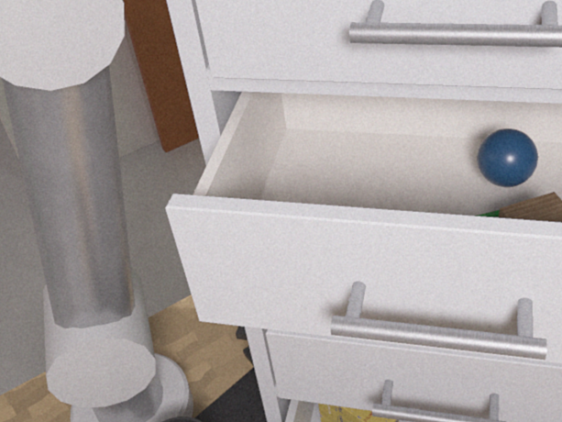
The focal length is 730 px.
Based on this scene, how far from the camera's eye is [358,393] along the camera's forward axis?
679mm

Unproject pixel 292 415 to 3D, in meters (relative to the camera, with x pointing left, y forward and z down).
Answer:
(-0.011, 0.745, 0.207)

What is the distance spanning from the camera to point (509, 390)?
622 millimetres

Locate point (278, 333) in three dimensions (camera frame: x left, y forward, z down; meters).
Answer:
(0.002, 0.645, 0.107)

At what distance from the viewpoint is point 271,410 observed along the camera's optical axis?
75.8 cm

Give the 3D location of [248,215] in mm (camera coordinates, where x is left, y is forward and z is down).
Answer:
(18, 401, 2)

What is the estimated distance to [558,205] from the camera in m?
0.464

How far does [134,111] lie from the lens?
271.4cm

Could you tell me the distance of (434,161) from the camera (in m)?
0.570

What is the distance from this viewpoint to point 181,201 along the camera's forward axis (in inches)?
16.32

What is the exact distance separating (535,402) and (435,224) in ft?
1.062

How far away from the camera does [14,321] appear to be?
2.248 metres

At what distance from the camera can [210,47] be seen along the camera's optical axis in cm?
45.4
